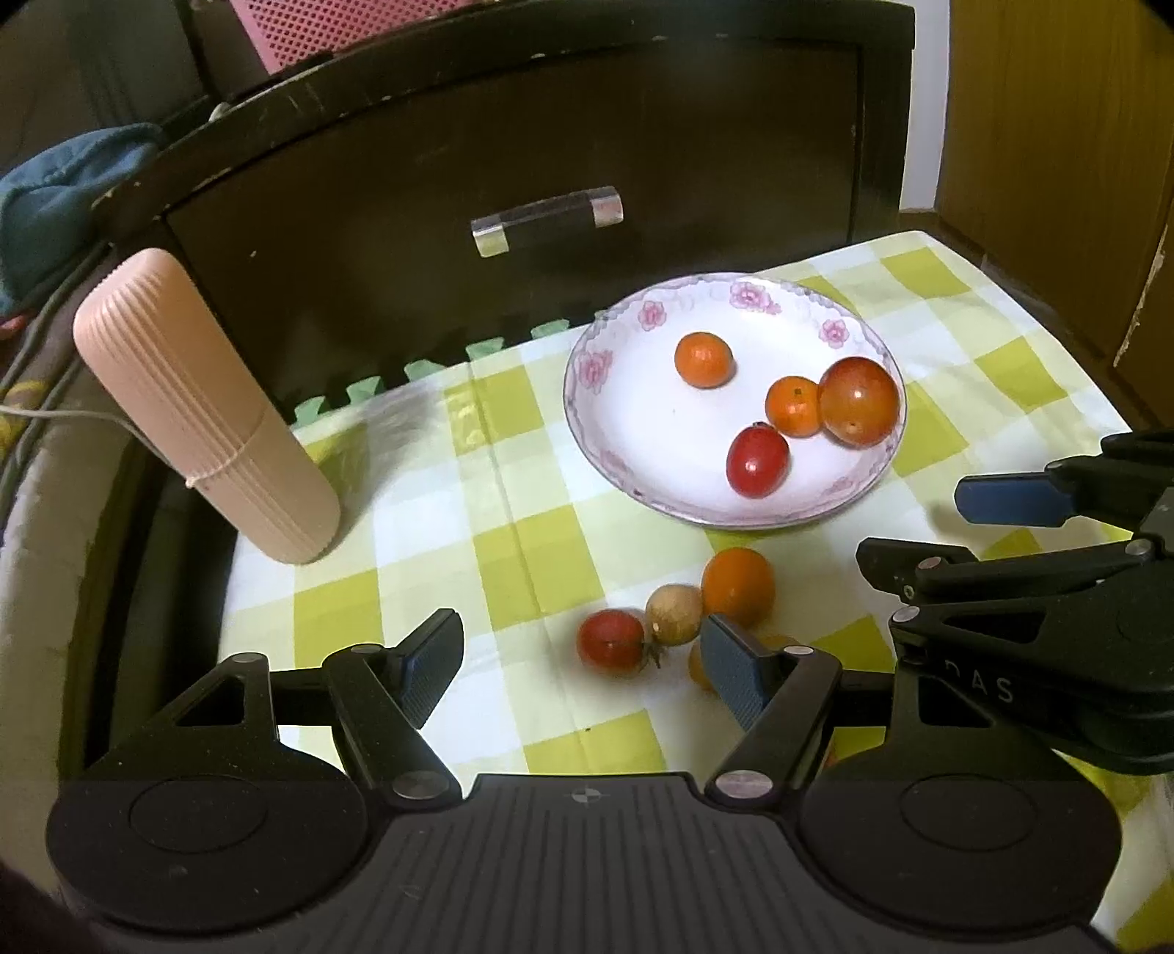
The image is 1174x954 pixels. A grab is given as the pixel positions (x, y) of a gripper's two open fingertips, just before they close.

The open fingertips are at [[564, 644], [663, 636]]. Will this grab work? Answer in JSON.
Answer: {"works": false, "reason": "blocked"}

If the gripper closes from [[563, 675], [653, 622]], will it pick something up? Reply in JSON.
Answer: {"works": false, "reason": "blocked"}

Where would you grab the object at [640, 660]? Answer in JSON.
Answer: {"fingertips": [[602, 599], [627, 702]]}

